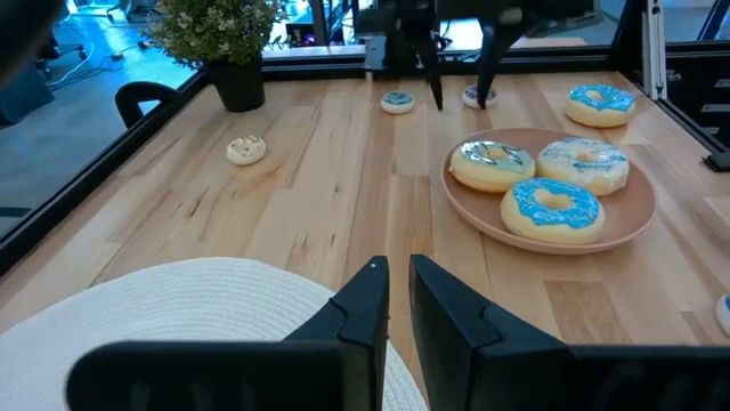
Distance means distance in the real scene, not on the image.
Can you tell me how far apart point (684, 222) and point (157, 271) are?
48.0 centimetres

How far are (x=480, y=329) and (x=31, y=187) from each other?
2692 millimetres

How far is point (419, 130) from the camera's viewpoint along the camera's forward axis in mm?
497

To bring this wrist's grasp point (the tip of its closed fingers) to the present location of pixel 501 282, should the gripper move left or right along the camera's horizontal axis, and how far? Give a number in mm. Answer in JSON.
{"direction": "right", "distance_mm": 98}

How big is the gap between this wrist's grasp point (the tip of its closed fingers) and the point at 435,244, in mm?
233

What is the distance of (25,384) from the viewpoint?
0.254 meters

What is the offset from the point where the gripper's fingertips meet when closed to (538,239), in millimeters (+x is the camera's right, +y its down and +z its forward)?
(128, 5, 187)

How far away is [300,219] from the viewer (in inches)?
14.80

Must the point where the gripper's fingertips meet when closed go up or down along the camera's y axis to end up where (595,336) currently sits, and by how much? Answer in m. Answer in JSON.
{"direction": "down", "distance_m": 0.070}

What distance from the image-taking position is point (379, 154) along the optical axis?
1.509 feet

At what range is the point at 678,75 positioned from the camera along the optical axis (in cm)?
55.7

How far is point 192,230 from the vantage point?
374mm

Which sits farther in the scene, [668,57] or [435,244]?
[668,57]

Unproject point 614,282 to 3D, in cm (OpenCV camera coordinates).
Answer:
(19.6, 5.8, 29.1)

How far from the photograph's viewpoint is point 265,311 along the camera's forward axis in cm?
29.0

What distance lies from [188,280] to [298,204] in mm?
129

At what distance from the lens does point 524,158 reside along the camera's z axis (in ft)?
1.192

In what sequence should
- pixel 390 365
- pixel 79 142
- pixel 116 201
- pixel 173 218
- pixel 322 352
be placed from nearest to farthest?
pixel 322 352
pixel 390 365
pixel 173 218
pixel 116 201
pixel 79 142

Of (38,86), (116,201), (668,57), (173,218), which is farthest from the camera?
(38,86)

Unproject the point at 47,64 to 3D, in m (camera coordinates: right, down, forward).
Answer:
(-2.973, -1.348, 3.398)

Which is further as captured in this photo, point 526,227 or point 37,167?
point 37,167

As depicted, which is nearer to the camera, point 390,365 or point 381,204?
point 390,365

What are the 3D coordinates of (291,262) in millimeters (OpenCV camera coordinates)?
(-68, 47, 332)

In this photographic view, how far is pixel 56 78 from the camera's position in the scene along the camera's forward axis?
327.2cm

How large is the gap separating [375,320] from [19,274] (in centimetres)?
42.6

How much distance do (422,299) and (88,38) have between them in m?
4.928

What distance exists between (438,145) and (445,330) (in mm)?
414
